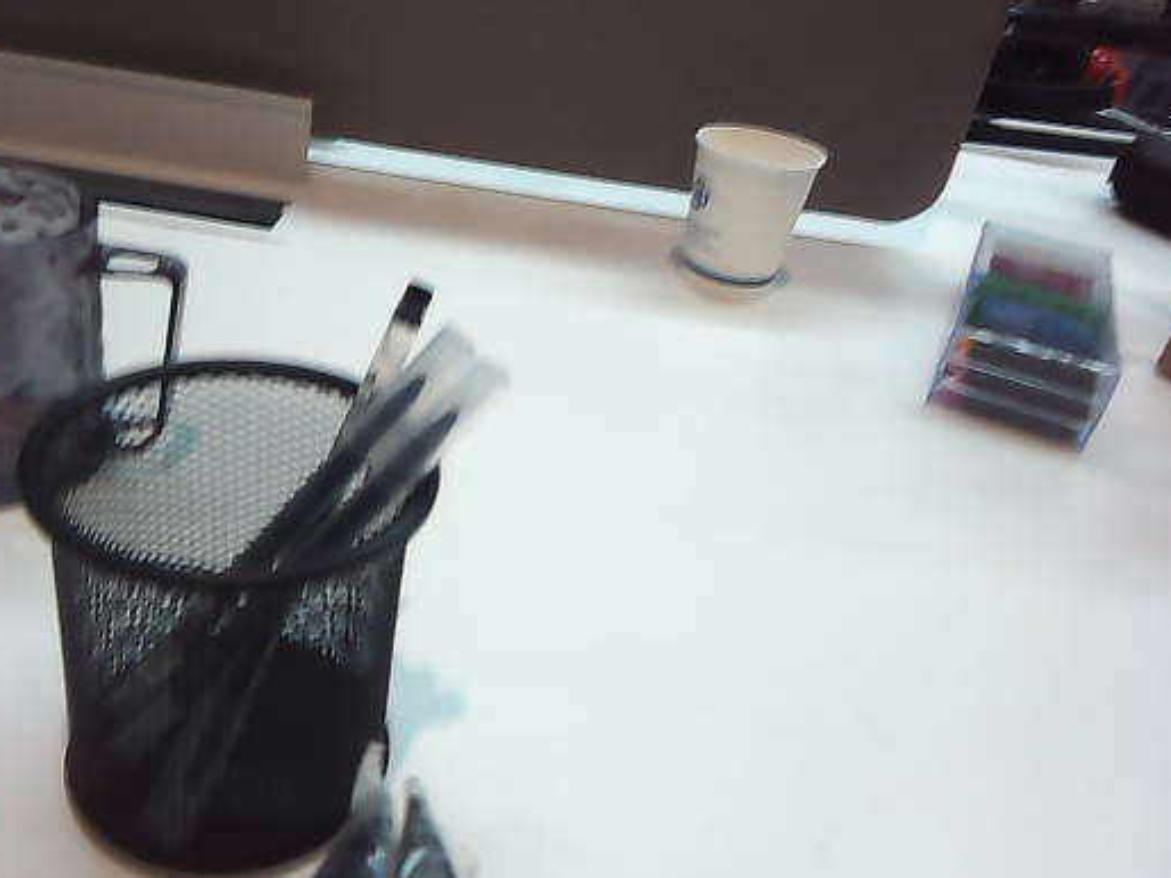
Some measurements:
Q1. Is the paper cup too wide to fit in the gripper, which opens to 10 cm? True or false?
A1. False

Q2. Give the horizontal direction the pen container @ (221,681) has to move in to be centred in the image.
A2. Right

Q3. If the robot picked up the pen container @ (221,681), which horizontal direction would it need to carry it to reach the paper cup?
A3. Right

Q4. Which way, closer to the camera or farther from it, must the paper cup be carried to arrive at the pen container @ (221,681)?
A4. Closer

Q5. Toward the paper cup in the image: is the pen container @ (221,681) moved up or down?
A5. Up

